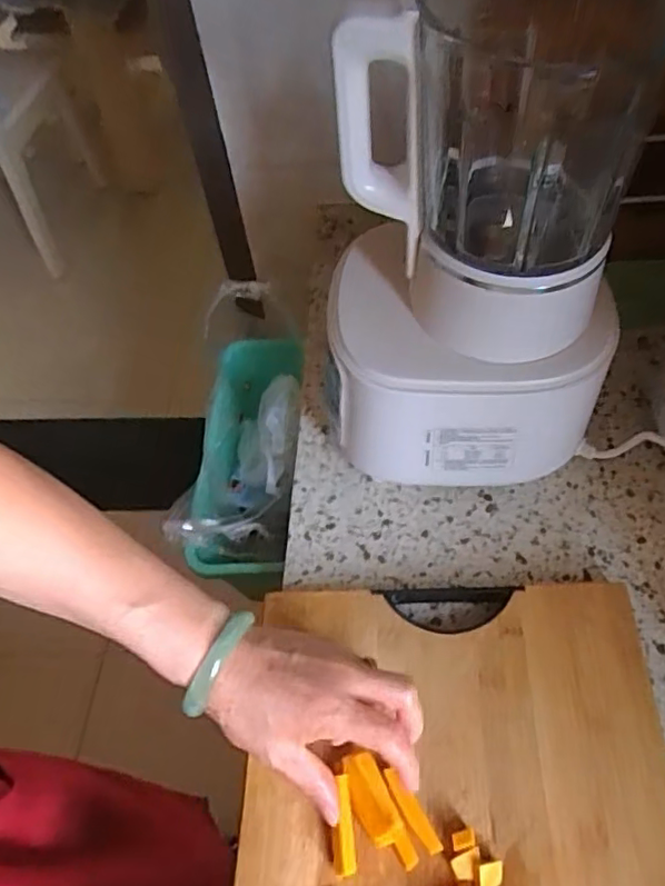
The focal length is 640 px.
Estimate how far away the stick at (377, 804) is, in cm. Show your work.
Edges: (349, 753), (390, 843)
Actual size ≈ 6.4 cm
Apparent size = √((390 − 349)² + (843 − 753)²) = 99 px
Depth = focal length × actual size / apparent size = 640 × 6.4 / 99 = 41.4 cm
